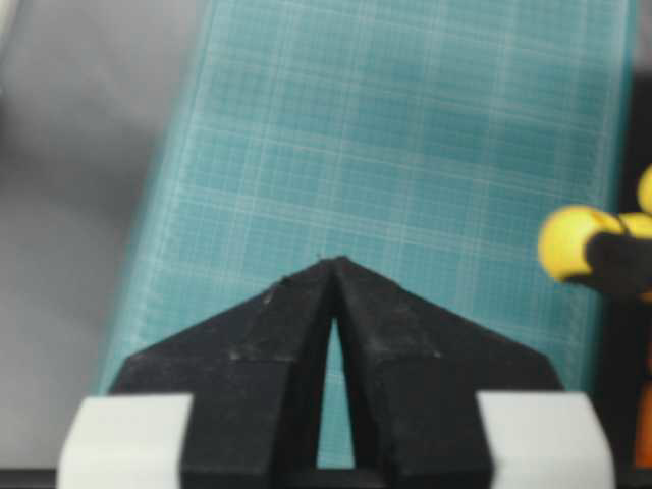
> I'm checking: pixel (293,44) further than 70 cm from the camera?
no
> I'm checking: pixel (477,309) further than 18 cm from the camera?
yes
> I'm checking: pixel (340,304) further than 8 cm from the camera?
yes
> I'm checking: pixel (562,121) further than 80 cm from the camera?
no
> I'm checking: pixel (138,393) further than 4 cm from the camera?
yes
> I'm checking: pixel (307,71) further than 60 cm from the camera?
no
